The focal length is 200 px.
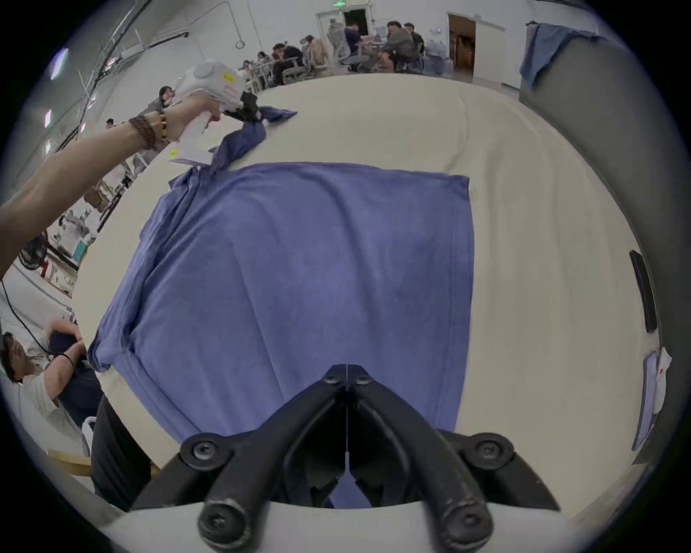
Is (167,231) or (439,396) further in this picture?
(167,231)

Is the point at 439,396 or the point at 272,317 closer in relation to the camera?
the point at 439,396

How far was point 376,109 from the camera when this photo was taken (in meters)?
0.368

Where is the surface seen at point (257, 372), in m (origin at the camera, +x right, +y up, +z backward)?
(-0.073, -0.079, -0.146)

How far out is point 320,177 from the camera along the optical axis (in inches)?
9.91

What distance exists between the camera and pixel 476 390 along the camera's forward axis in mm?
119

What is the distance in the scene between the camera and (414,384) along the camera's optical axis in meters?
0.129

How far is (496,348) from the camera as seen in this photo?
13.0cm

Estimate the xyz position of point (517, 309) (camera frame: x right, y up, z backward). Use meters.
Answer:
(0.155, -0.030, -0.140)

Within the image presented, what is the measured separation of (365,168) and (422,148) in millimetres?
107

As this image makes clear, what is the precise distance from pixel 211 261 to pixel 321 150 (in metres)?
0.238

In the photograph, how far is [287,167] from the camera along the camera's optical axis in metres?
0.280

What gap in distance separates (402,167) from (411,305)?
0.191m

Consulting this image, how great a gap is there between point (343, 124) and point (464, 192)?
281 mm

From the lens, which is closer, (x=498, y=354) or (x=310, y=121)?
(x=498, y=354)

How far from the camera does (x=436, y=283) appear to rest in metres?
0.163

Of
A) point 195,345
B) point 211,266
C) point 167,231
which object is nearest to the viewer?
point 195,345

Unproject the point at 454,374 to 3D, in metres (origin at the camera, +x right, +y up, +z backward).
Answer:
(0.081, -0.073, -0.128)

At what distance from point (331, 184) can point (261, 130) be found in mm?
296

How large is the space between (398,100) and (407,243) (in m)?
0.496

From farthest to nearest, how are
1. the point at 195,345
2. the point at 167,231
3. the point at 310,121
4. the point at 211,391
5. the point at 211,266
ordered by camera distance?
the point at 310,121 > the point at 167,231 > the point at 211,266 > the point at 195,345 > the point at 211,391

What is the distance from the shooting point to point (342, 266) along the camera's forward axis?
182mm

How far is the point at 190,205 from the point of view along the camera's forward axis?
0.916 feet
